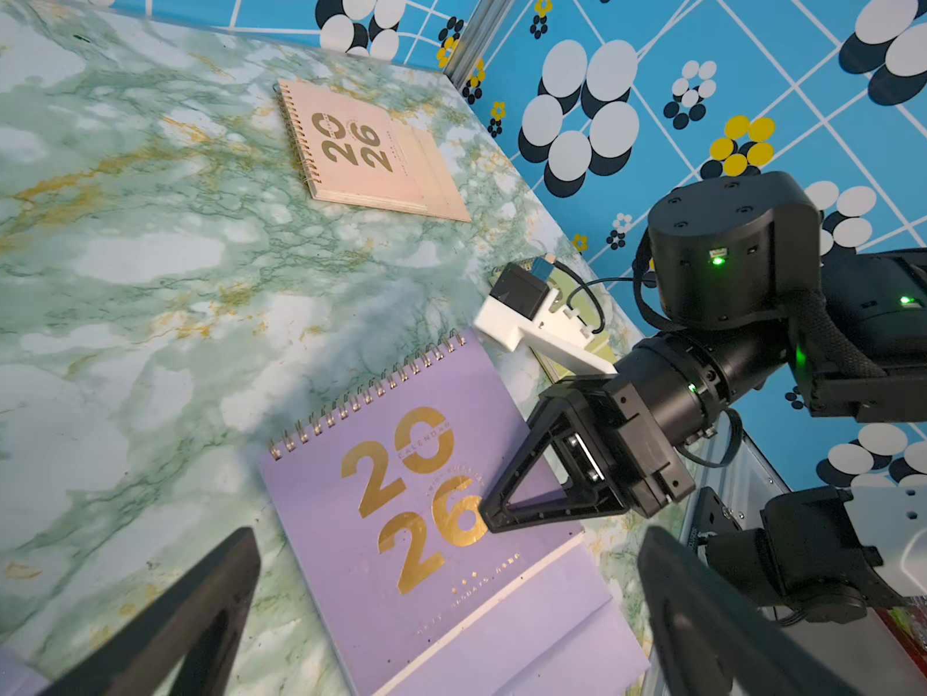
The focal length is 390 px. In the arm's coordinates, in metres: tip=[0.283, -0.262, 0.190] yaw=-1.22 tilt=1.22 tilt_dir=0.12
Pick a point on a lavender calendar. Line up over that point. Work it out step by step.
Lavender calendar: at (424, 588)
Going straight down, the gripper lands at: (269, 612)
Gap right in the picture ≈ 0.072 m
Gap up in the picture ≈ 0.011 m
Picture right, in the arm's axes = (cos(yaw), sin(yaw)) = (cos(-1.22), sin(-1.22)) = (0.344, -0.939)
Picture up, in the arm's axes = (-sin(yaw), cos(yaw)) = (0.939, 0.344)
Move = gap right × picture right + gap up × picture up = 0.072 × (0.344, -0.939) + 0.011 × (0.939, 0.344) = (0.035, -0.064) m
Goal = tip + move = (0.283, -0.262) + (0.035, -0.064) = (0.318, -0.326) m
Length of the move = √(0.035² + (-0.064)²) = 0.073 m
Lined up to begin with (within 0.02 m)? 0.073 ≥ 0.02, so no
